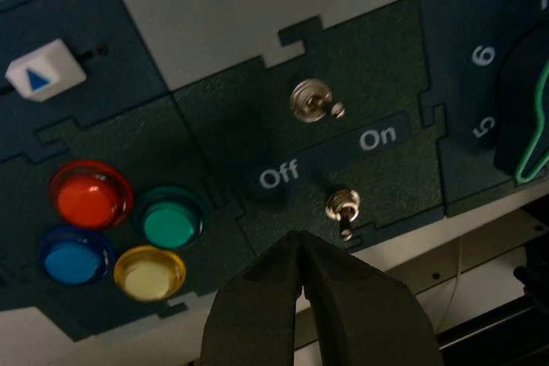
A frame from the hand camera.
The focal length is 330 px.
the teal button at (172, 223) measured width (inches) = 0.9
the top switch at (44, 72) or the teal button at (172, 223) farther away = teal button
